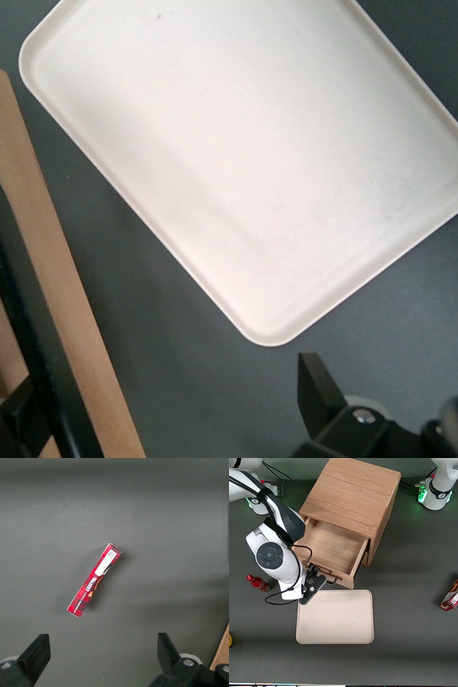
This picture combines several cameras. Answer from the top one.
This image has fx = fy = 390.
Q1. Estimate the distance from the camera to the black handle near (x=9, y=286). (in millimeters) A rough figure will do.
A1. 106 millimeters

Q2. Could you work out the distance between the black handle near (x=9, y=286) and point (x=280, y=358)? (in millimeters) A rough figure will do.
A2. 332 millimeters

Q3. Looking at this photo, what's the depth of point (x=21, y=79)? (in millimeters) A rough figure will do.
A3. 361 millimeters

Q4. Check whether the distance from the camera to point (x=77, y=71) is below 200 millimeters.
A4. nope

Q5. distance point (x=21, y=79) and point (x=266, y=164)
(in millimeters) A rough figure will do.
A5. 251 millimeters

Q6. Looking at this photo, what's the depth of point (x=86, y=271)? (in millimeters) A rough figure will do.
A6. 391 millimeters

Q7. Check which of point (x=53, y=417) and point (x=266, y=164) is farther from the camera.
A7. point (x=266, y=164)

